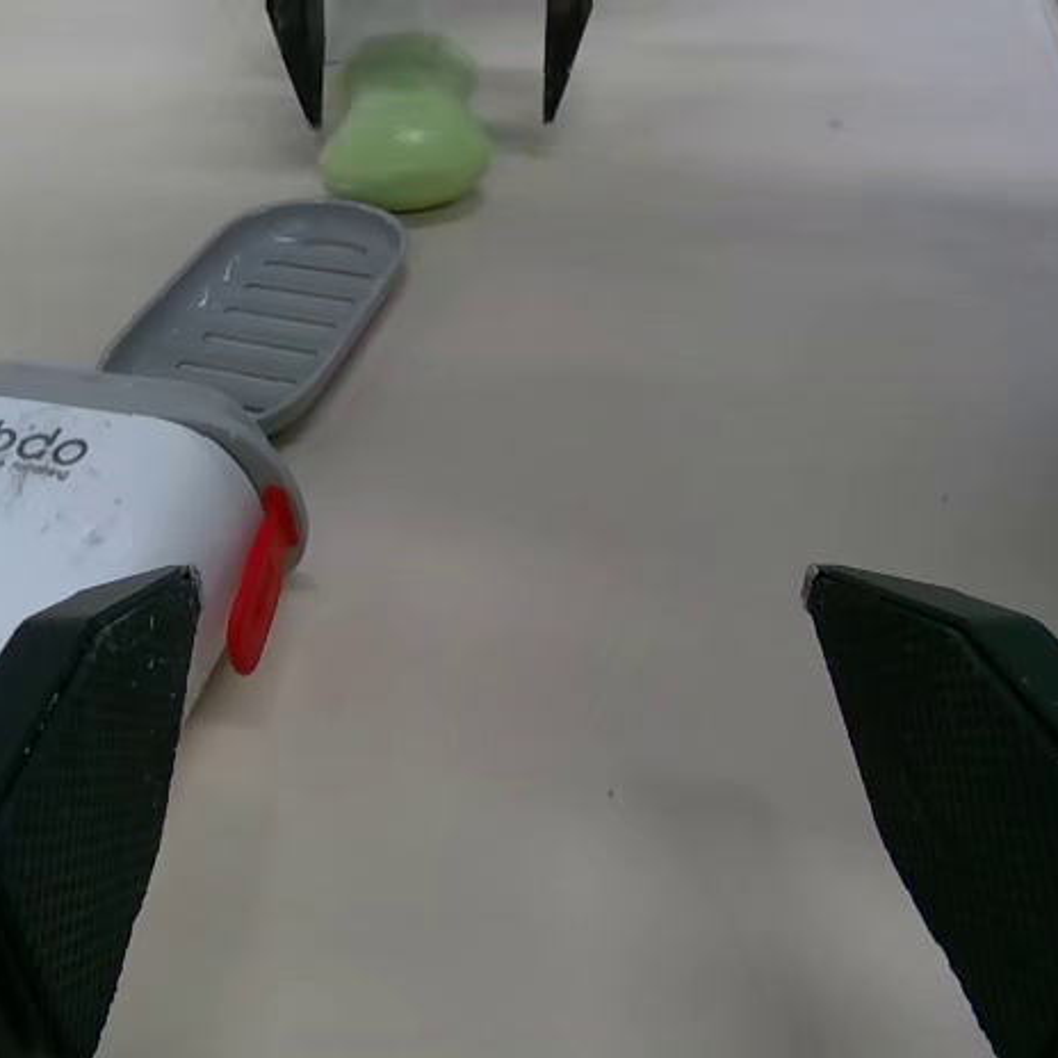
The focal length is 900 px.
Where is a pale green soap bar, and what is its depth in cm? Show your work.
Position in the image: (411, 149)
Opposite edges: (348, 106), (489, 142)
Apparent size = √((489 - 348)² + (142 - 106)²) = 146 px
True size ≈ 4.2 cm
Depth = focal length × true size / apparent size = 900 × 4.2 / 146 = 25.9 cm
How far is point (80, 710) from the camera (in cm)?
6.9
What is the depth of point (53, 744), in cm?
6.5
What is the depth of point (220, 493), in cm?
14.2
